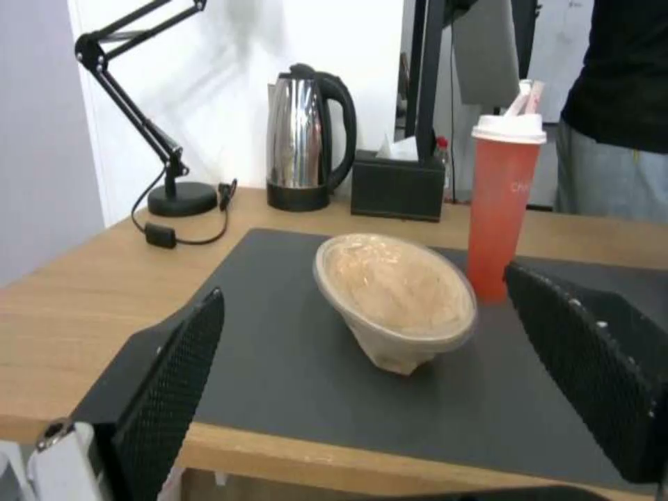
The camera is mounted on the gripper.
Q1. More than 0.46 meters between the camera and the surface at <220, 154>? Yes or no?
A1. yes

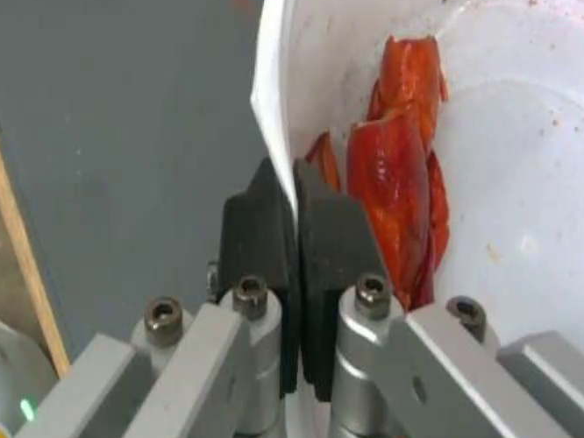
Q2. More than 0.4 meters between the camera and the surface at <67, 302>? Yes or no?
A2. no

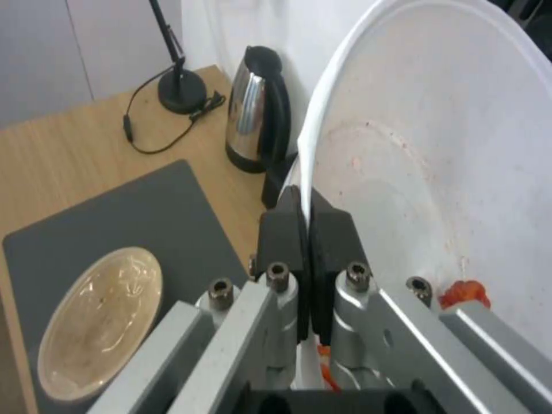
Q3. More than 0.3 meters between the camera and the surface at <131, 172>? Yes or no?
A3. yes

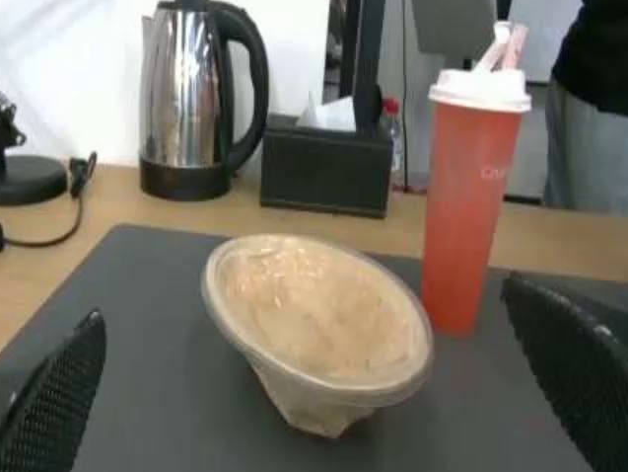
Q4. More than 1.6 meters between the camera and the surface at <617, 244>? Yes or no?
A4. no

